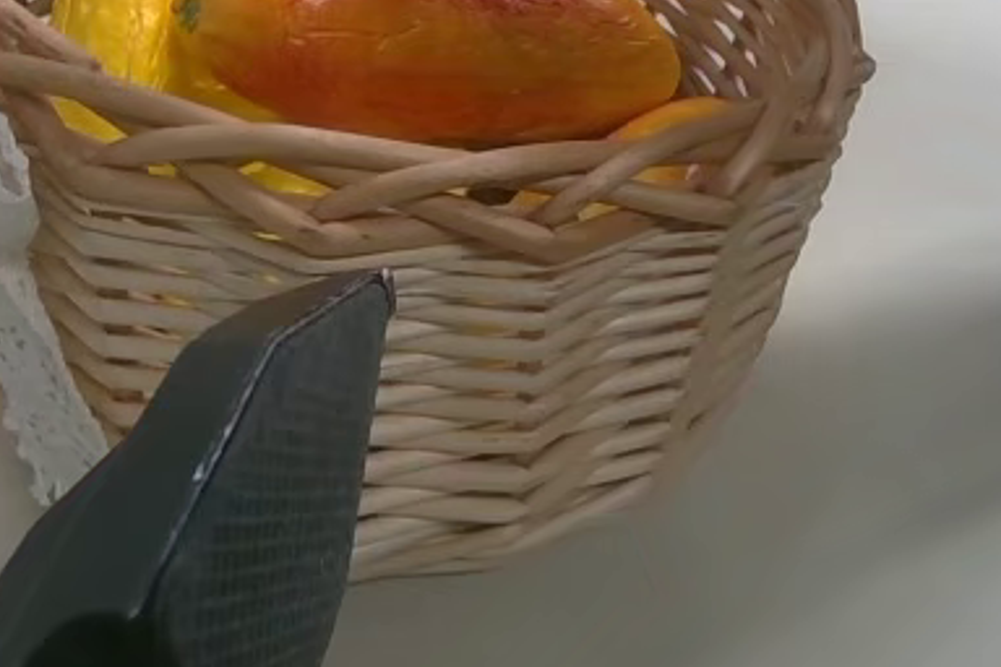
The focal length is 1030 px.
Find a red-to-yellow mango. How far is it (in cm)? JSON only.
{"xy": [371, 37], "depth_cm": 20.7}
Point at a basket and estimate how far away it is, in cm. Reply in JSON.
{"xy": [572, 350], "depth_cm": 17.0}
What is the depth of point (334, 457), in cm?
8.6
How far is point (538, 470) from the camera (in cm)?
18.7
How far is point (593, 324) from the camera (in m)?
0.167
